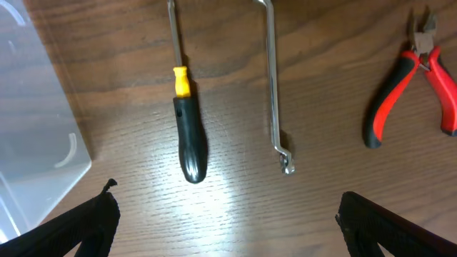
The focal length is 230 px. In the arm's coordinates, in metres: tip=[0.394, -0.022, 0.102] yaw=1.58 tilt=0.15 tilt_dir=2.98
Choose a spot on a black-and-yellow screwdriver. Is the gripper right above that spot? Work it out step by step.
Black-and-yellow screwdriver: pixel (191, 131)
Where the gripper would land: (223, 131)
Gap right in the image ≈ -0.027 m
Gap up in the image ≈ 0.005 m
Image right, in the arm's axes = (cos(yaw), sin(yaw)) = (cos(1.58), sin(1.58)) = (-0.009, 1.000)
Image up, in the arm's axes = (-sin(yaw), cos(yaw)) = (-1.000, -0.009)
Move = gap right · image right + gap up · image up = -0.027 · (-0.009, 1.000) + 0.005 · (-1.000, -0.009) = (-0.005, -0.027) m
Target = tip + move = (0.394, -0.022) + (-0.005, -0.027) = (0.389, -0.049) m
Distance to move = √((-0.005)² + (-0.027)²) = 0.027 m
Lined up (within 0.02 m)? 0.027 ≥ 0.02, so no
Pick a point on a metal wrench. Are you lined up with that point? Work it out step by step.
Metal wrench: pixel (288, 167)
Where the gripper would land: (223, 131)
Gap right in the image ≈ 0.055 m
Gap up in the image ≈ -0.027 m
Image right, in the arm's axes = (cos(yaw), sin(yaw)) = (cos(1.58), sin(1.58)) = (-0.009, 1.000)
Image up, in the arm's axes = (-sin(yaw), cos(yaw)) = (-1.000, -0.009)
Move = gap right · image right + gap up · image up = 0.055 · (-0.009, 1.000) + (-0.027) · (-1.000, -0.009) = (0.027, 0.055) m
Target = tip + move = (0.394, -0.022) + (0.027, 0.055) = (0.421, 0.033) m
Distance to move = √(0.027² + 0.055²) = 0.061 m
Lined up (within 0.02 m)? 0.061 ≥ 0.02, so no
